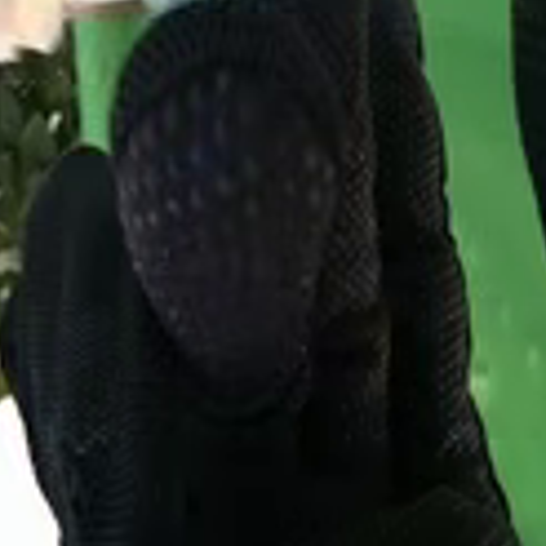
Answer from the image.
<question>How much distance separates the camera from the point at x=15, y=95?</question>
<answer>Approximately 2.6m</answer>
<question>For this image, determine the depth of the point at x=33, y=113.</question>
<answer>Approximately 2.7m</answer>
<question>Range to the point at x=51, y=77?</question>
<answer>Approximately 2.7m</answer>
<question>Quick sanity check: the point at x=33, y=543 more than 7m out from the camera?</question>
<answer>No</answer>
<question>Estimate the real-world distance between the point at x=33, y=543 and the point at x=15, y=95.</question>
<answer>Approximately 1.5m</answer>
